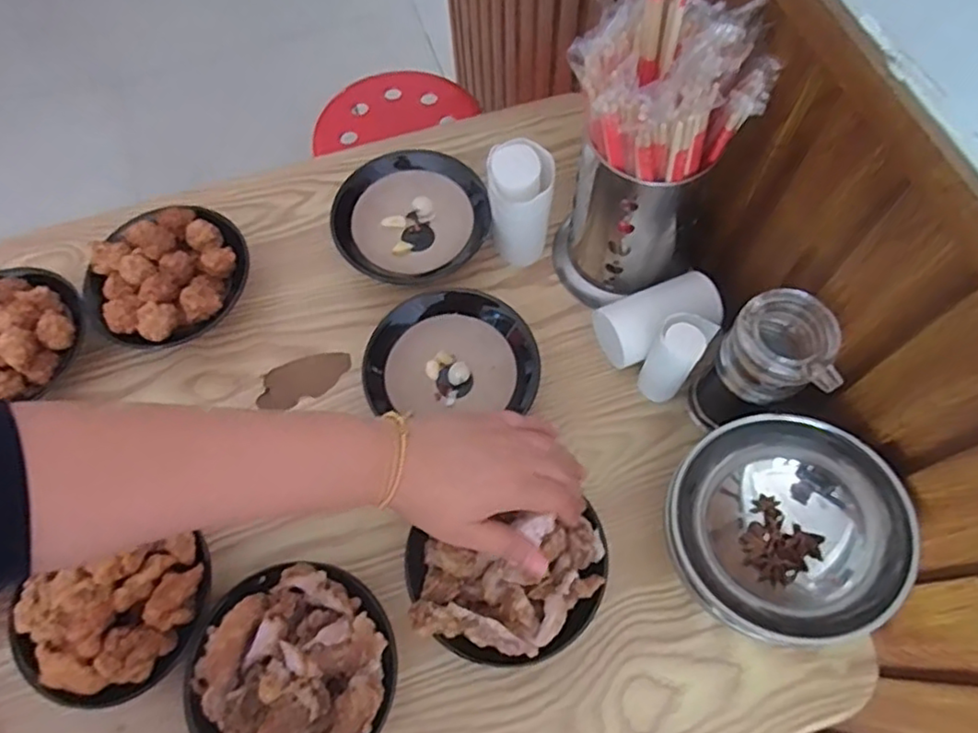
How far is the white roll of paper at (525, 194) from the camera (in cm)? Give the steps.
Opposite edges: (520, 137), (520, 267)
Actual size ≈ 11.3 cm
Size in the image = 267 - 137 = 130 px
Focal length ≈ 650 px
Distance from the camera = focal length × actual size / size in the image = 650 × 11.3 / 130 = 56.5 cm
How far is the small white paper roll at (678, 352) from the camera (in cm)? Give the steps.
Opposite edges: (699, 316), (645, 397)
Actual size ≈ 7.6 cm
Size in the image = √((699 - 645)² + (397 - 316)²) = 97 px
Distance from the camera = focal length × actual size / size in the image = 650 × 7.6 / 97 = 50.9 cm
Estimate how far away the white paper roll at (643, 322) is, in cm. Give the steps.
Opposite edges: (598, 343), (719, 291)
Actual size ≈ 10.9 cm
Size in the image = √((719 - 598)² + (343 - 291)²) = 132 px
Distance from the camera = focal length × actual size / size in the image = 650 × 10.9 / 132 = 53.7 cm
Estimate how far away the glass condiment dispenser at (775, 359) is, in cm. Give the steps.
Opposite edges: (688, 380), (841, 333)
Actual size ≈ 11.2 cm
Size in the image = √((841 - 688)² + (380 - 333)²) = 160 px
Distance from the camera = focal length × actual size / size in the image = 650 × 11.2 / 160 = 45.5 cm
